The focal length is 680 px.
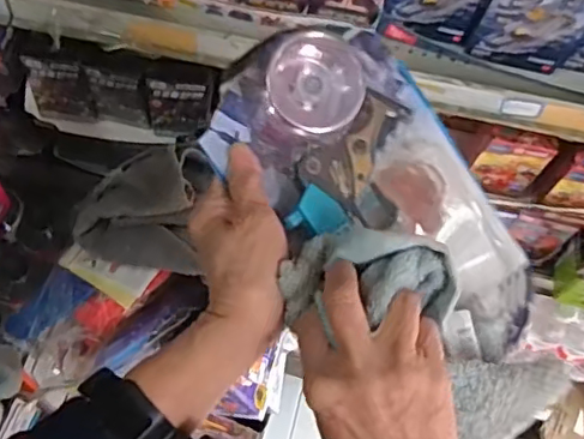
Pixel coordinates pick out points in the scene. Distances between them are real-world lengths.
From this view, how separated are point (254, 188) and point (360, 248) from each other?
69mm

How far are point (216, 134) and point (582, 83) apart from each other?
49.1cm

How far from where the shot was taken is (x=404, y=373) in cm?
33.6

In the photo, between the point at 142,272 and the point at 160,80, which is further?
the point at 160,80

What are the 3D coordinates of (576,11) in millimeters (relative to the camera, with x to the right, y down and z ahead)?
(252, -185, 667)

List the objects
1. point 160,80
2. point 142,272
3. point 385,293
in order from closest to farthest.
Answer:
point 385,293
point 142,272
point 160,80

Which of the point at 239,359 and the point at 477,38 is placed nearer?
the point at 239,359

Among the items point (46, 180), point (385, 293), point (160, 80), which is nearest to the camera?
point (385, 293)

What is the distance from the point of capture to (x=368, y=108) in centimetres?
41.3

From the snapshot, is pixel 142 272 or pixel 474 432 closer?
pixel 474 432

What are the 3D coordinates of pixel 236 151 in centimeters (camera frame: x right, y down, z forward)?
(-3.4, -3.9, 40.3)

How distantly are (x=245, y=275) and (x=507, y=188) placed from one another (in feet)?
1.847

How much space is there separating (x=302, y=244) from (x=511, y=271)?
0.152 m

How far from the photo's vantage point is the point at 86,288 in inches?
27.40

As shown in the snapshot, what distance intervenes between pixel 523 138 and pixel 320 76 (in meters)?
0.454

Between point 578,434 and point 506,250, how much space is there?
104.9 cm

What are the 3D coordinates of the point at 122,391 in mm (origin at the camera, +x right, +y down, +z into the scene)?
(-94, 95, 360)

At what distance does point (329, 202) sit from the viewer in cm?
40.3

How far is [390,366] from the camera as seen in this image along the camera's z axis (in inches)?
13.36

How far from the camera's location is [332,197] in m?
0.407

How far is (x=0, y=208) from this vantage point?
733mm

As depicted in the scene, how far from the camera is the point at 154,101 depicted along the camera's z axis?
2.631 ft

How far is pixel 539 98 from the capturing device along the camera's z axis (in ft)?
2.391
